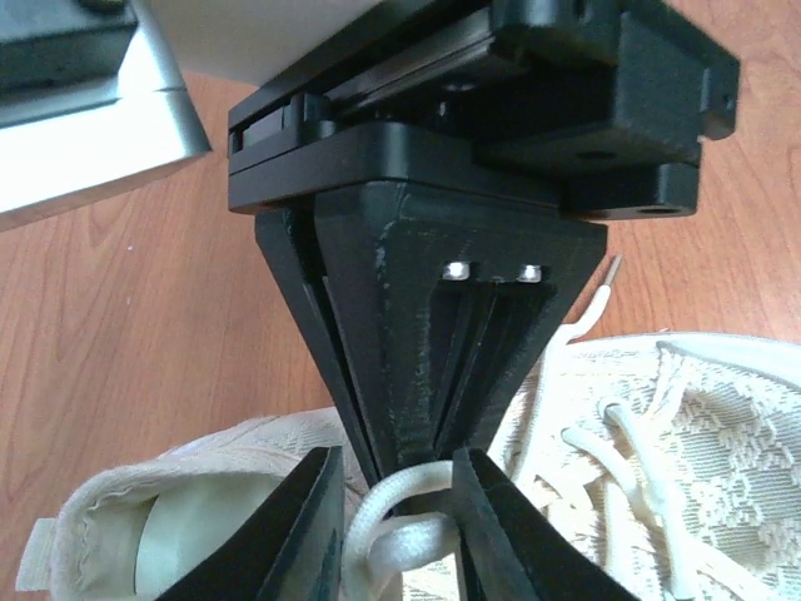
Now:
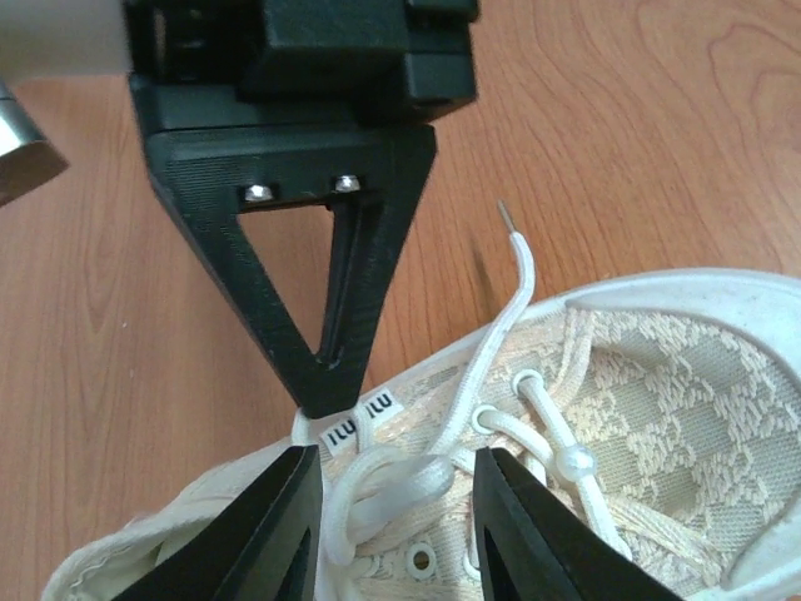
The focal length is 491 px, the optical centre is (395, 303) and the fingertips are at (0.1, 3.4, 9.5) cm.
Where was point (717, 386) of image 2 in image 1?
[798, 455]
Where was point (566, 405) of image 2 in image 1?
[653, 439]
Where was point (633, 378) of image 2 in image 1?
[706, 430]
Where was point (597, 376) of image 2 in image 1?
[673, 419]
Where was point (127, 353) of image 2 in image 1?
[127, 278]
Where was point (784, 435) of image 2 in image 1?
out of view
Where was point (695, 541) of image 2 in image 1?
[769, 597]
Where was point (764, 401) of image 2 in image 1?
out of view
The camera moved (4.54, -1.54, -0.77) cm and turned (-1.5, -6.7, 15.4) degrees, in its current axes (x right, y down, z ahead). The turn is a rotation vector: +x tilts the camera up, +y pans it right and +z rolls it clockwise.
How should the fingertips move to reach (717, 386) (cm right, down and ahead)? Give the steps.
Match in image 1: (798, 455)
Lens distortion: small
Without the rotation = (798, 455) rotated by (1.5, 6.7, -15.4) degrees = (931, 325)
Parallax in x = 931 − 717 = 214 px
Pixels from centre = 931 − 395 = 536 px
Depth = (focal length × move right − pixels from centre × move ahead) ÷ parallax = (491 × 4.54 − 536 × (-0.77)) ÷ 214 = (2229.14 − (-412.72)) ÷ 214 = 2641.86 ÷ 214 = 12.3 cm
Right of the camera = (x − centre x) × depth ÷ focal length = (717 − 395) × 12.3 ÷ 491 = 8.1 cm
Down from the camera = (y − centre y) × depth ÷ focal length = (386 − 303) × 12.3 ÷ 491 = 2.1 cm
From the fingertips = (right, down, depth) − fingertips = (8.1, 2.1, 12.3) − (0.1, 3.4, 9.5) = (8.0, -1.3, 2.8) cm
Is that point where the fingertips would close? no
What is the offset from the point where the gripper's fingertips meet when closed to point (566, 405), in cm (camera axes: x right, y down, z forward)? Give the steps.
Match in image 1: (653, 439)
Lens distortion: small
Without the rotation = (653, 439) rotated by (1.5, 6.7, -15.4) degrees = (757, 349)
Parallax in x = 757 − 566 = 191 px
Pixels from centre = 757 − 395 = 362 px
Depth = (focal length × move right − pixels from centre × move ahead) ÷ parallax = (491 × 4.54 − 362 × (-0.77)) ÷ 191 = (2229.14 − (-278.74)) ÷ 191 = 2507.88 ÷ 191 = 13.1 cm
Right of the camera = (x − centre x) × depth ÷ focal length = (566 − 395) × 13.1 ÷ 491 = 4.6 cm
Down from the camera = (y − centre y) × depth ÷ focal length = (405 − 303) × 13.1 ÷ 491 = 2.7 cm
From the fingertips = (right, down, depth) − fingertips = (4.6, 2.7, 13.1) − (0.1, 3.4, 9.5) = (4.5, -0.7, 3.6) cm
Is that point where the fingertips would close? no
